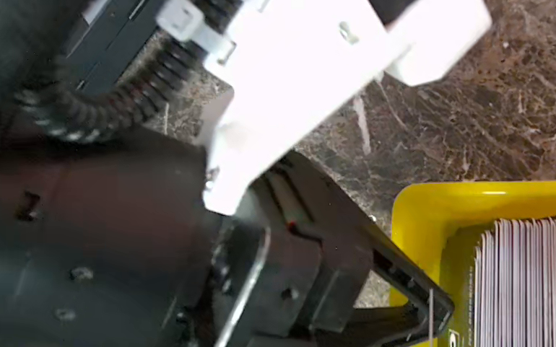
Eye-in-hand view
lens-to-point at (41, 323) distance: 12.1 cm
sensor-to-point at (297, 295) distance: 10.6 cm
measured distance the point at (208, 229) to the point at (182, 327): 2.3 cm
